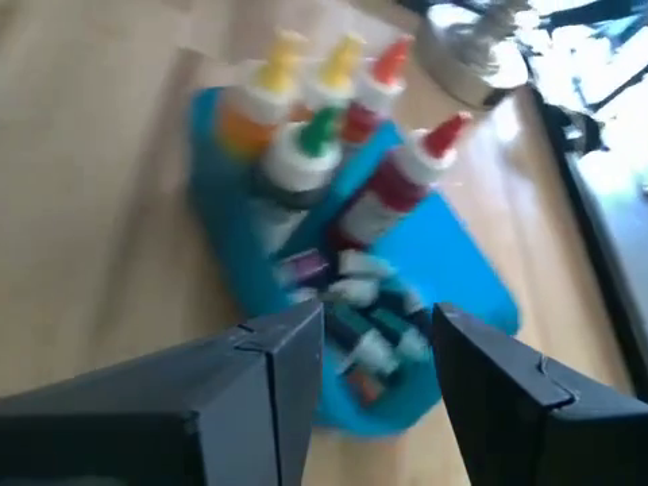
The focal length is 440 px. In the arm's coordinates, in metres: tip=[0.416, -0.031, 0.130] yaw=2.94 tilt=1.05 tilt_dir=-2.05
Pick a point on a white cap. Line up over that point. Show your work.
White cap: pixel (299, 173)
Where the gripper would land: (241, 432)
Gap right in the image: about -0.012 m, after correcting for the viewing angle (in raw pixels, the point is right of the landing spot)
Gap up in the image: about 0.081 m
Image right, in the arm's axes = (cos(yaw), sin(yaw)) = (cos(2.94), sin(2.94)) = (-0.980, 0.200)
Image up, in the arm's axes = (-sin(yaw), cos(yaw)) = (-0.200, -0.980)
Move = gap right * image right + gap up * image up = -0.012 * (-0.980, 0.200) + 0.081 * (-0.200, -0.980) = (-0.004, -0.082) m
Target = tip + move = (0.416, -0.031) + (-0.004, -0.082) = (0.412, -0.113) m
Length of the move = sqrt((-0.004)^2 + (-0.082)^2) = 0.082 m
Already lined up (within 0.02 m)? 0.082 >= 0.02, so no
